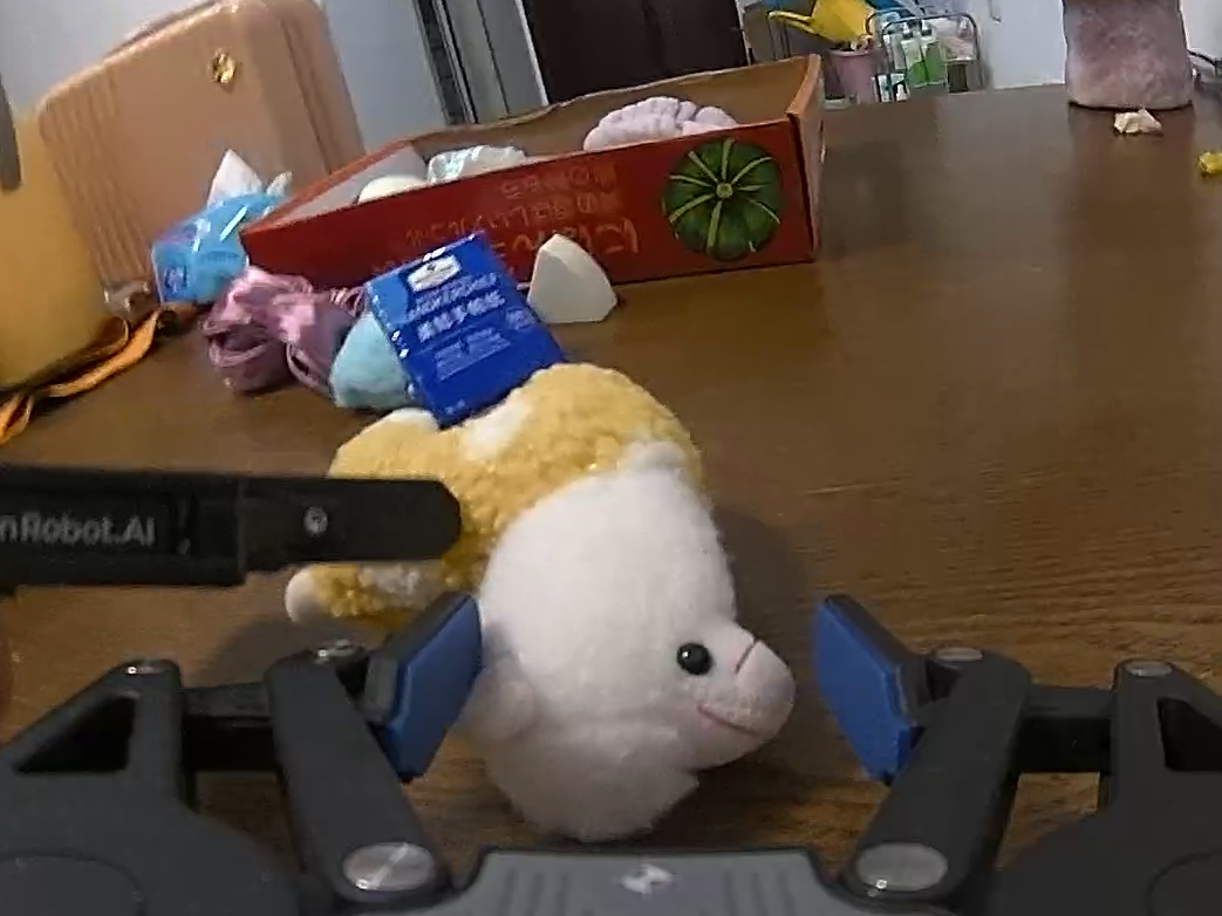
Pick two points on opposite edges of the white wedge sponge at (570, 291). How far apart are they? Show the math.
Physical size ≈ 4.3 cm
Opposite edges: (535, 256), (601, 321)
Size in pixels = sqrt((601 - 535)^2 + (321 - 256)^2) = 93 px
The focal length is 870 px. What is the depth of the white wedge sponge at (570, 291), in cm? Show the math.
Depth = focal length * physical size / size in pixels = 870 * 4.3 / 93 = 40.2 cm
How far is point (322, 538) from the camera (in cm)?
14.9
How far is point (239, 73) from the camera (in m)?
0.642
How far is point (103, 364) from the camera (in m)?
0.564
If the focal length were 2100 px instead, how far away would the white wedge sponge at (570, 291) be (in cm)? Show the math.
Depth = focal length * physical size / size in pixels = 2100 * 4.3 / 93 = 97.1 cm
